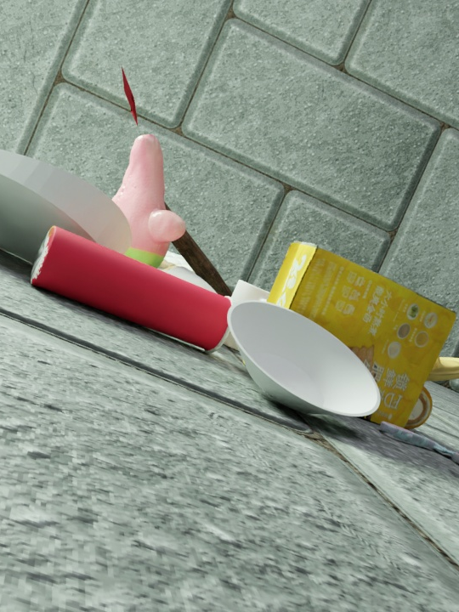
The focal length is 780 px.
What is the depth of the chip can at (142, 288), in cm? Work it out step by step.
Edges: (38, 253), (227, 324)
Real span parallel to the image plane: about 22.5 cm
Span in pixels = sqrt((227 - 38)^2 + (324 - 253)^2) = 202 px
Depth = focal length * real span / span in pixels = 780 * 22.5 / 202 = 86.9 cm
